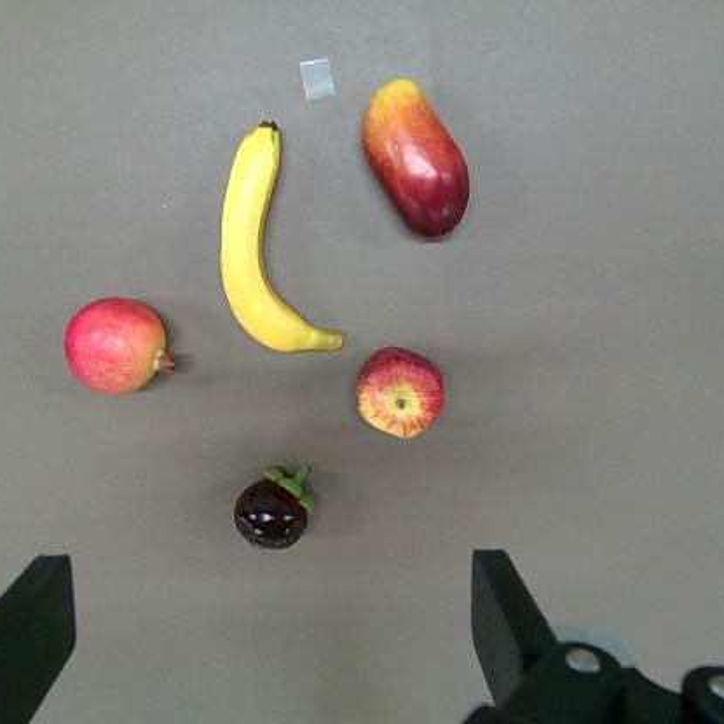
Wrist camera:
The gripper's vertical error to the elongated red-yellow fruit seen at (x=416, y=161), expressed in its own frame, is 14.3 centimeters up.
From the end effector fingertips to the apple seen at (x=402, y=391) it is 35.8 centimeters.
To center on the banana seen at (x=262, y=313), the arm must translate left.
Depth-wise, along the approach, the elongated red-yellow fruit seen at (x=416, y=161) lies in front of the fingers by 34.0 centimeters.
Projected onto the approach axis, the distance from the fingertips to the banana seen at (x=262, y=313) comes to 37.7 centimeters.
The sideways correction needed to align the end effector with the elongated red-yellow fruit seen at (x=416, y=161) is 8.0 centimeters right.
